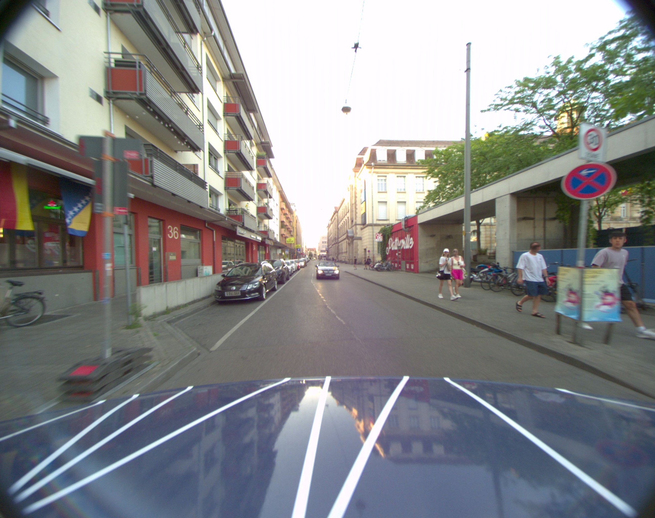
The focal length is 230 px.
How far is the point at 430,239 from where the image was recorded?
19.5 meters

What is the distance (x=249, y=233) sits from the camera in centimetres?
1966

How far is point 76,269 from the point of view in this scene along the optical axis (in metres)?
6.93

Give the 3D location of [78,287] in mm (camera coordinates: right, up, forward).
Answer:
(-7238, -751, 6650)

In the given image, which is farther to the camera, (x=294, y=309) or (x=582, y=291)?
(x=294, y=309)

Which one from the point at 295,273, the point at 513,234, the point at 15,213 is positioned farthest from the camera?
the point at 295,273

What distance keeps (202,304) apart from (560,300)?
10.1m

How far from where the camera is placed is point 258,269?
9889 millimetres

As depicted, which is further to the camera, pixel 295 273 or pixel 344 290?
pixel 295 273

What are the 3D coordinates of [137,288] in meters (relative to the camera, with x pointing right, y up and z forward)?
(-7.29, -1.01, 8.75)

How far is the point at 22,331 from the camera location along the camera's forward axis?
4958mm

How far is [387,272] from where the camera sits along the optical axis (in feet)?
75.3

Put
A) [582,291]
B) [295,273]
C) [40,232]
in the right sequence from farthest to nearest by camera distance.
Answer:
[295,273] > [40,232] > [582,291]

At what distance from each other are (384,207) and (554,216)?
3029 cm

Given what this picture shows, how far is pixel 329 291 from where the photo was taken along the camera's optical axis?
1136cm

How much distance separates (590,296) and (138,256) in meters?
12.5

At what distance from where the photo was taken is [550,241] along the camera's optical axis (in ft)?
35.9

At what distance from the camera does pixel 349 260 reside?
164ft

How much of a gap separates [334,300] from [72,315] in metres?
7.58

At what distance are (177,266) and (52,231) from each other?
431 cm

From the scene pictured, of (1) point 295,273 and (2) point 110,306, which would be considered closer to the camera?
(2) point 110,306

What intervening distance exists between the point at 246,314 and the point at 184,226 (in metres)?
7.54

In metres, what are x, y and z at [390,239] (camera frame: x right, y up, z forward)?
(7.14, 2.50, 26.70)
